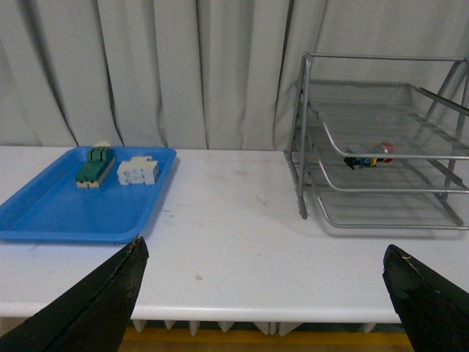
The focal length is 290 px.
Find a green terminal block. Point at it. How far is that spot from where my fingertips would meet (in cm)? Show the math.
Where the fingertips would meet: pixel (259, 242), depth: about 10.2 cm
Green terminal block: pixel (97, 168), depth: about 61.1 cm
Ahead = object depth - fingertip depth = 61.1 - 10.2 = 50.9 cm
Right of the fingertips: about -29.6 cm
Down from the fingertips: about -4.7 cm
Distance = sqrt(ahead^2 + right^2 + down^2) = sqrt(50.9^2 + (-29.6)^2 + (-4.7)^2) = 59.1 cm
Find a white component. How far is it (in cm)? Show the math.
Location: (141, 170)
Edge pixels: (117, 171), (157, 170)
Span in the image = sqrt((157 - 117)^2 + (171 - 170)^2) = 40 px
Physical span: about 8.0 cm
Distance from the camera = focal length * physical span / span in the image = 290 * 8.0 / 40 = 58.0 cm
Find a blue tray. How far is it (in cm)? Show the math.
Location: (51, 210)
Edge pixels: (15, 193), (158, 195)
Span in the image = sqrt((158 - 15)^2 + (195 - 193)^2) = 143 px
Physical span: about 26.0 cm
Distance from the camera = focal length * physical span / span in the image = 290 * 26.0 / 143 = 52.7 cm
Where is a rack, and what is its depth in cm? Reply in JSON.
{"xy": [403, 172], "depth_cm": 67.6}
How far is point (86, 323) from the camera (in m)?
0.068
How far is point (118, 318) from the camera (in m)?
0.082
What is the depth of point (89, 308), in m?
0.068
